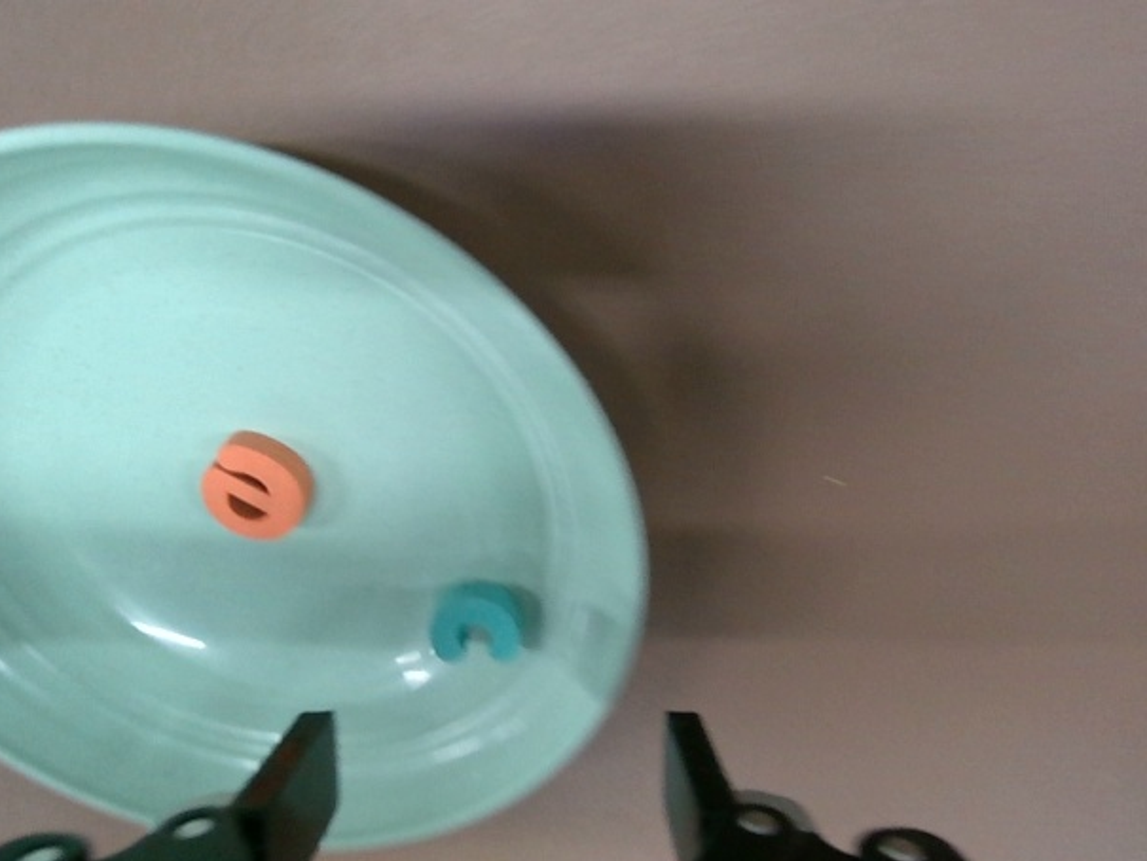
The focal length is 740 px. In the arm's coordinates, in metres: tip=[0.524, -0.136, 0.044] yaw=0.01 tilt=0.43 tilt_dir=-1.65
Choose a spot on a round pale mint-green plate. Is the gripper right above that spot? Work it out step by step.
Round pale mint-green plate: pixel (154, 293)
Where the gripper would land: (511, 634)
Error right in the image ≈ -0.077 m
Error up in the image ≈ 0.089 m
Image right, in the arm's axes = (cos(yaw), sin(yaw)) = (cos(0.01), sin(0.01)) = (1.000, 0.010)
Image up, in the arm's axes = (-sin(yaw), cos(yaw)) = (-0.010, 1.000)
Move = error right · image right + error up · image up = -0.077 · (1.000, 0.010) + 0.089 · (-0.010, 1.000) = (-0.078, 0.088) m
Goal = tip + move = (0.524, -0.136) + (-0.078, 0.088) = (0.446, -0.048) m
Length of the move = √((-0.078)² + 0.088²) = 0.118 m
Lined up (within 0.02 m)? 0.118 ≥ 0.02, so no
